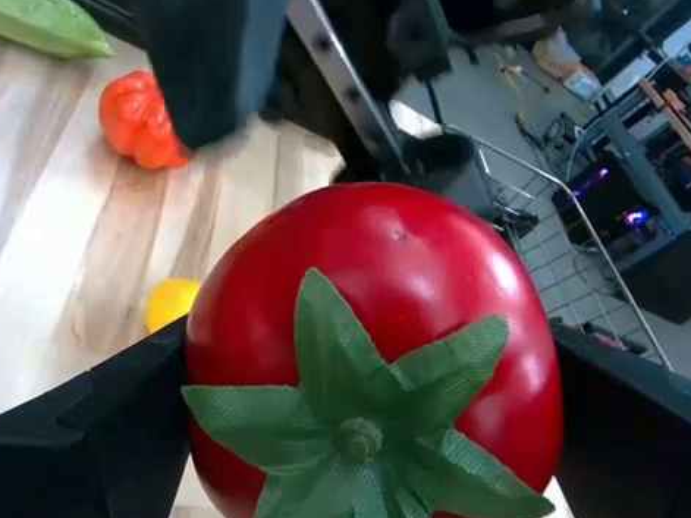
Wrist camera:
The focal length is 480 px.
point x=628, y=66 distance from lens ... 473.1 centimetres.
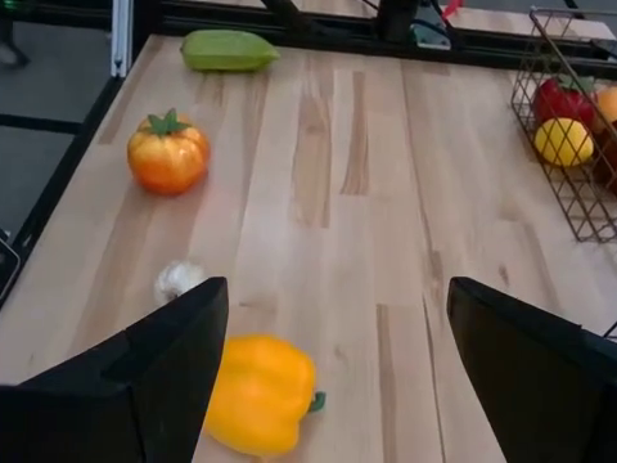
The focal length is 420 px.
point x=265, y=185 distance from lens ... 45.3 centimetres.
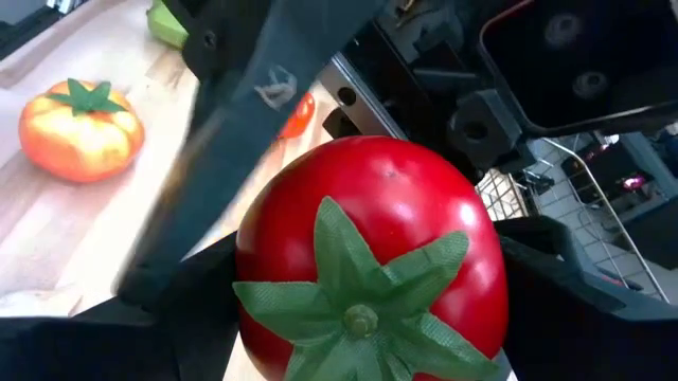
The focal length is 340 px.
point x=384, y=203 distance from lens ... 7.1 centimetres.
